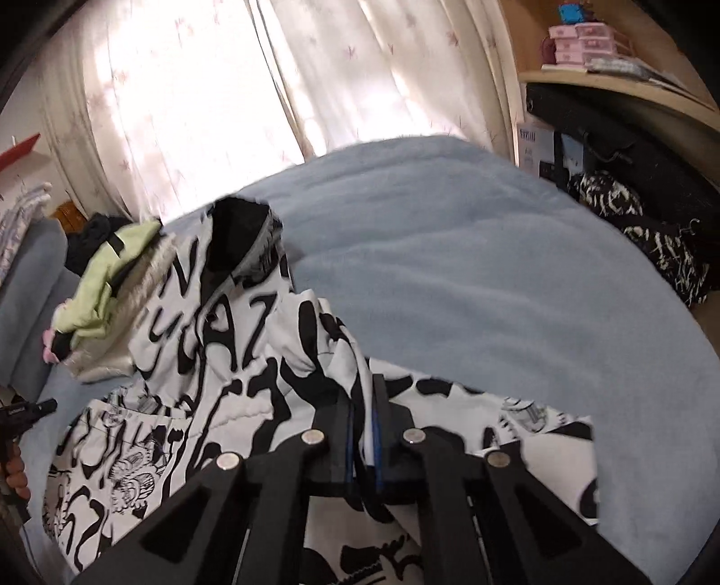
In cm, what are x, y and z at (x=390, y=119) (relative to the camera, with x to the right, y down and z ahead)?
(11.1, -72.6, 86.4)

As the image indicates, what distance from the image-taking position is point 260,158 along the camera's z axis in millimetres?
965

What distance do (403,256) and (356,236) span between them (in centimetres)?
10.0

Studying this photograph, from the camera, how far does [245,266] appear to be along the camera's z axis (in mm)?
314

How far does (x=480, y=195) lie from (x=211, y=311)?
43.1 cm

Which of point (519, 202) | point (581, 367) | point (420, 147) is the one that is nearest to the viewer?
point (581, 367)

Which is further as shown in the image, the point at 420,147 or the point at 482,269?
the point at 420,147

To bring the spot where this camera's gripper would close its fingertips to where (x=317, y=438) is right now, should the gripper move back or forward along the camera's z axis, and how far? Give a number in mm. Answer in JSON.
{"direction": "back", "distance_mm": 56}

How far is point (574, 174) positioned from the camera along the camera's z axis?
544mm

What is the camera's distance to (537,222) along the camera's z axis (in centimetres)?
31.0

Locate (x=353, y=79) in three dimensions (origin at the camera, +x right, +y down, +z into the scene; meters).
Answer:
(-0.029, -0.848, 0.748)

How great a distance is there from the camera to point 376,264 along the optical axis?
33.4 cm

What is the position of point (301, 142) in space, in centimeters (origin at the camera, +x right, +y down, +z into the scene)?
(-24.5, -67.8, 95.1)

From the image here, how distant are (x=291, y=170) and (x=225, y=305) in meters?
0.769

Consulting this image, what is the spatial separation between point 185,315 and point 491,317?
0.358m

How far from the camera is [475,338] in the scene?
0.220 meters

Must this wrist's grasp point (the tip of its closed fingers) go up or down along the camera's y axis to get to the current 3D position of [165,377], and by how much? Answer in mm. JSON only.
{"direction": "down", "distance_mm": 45}

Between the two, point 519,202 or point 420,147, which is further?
point 420,147

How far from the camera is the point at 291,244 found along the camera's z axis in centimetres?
43.6

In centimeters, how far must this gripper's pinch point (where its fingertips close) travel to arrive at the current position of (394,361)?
10.1

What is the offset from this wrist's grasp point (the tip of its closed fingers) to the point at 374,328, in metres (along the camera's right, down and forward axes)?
(0.011, -0.018, 0.131)

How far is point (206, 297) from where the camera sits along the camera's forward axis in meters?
0.301

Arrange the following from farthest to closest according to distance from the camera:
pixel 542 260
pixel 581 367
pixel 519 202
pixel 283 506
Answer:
pixel 519 202, pixel 542 260, pixel 581 367, pixel 283 506

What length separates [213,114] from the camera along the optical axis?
0.794m

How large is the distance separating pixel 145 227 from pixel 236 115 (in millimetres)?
765

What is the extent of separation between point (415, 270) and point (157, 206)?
4.515ft

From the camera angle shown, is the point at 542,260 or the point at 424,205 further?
the point at 424,205
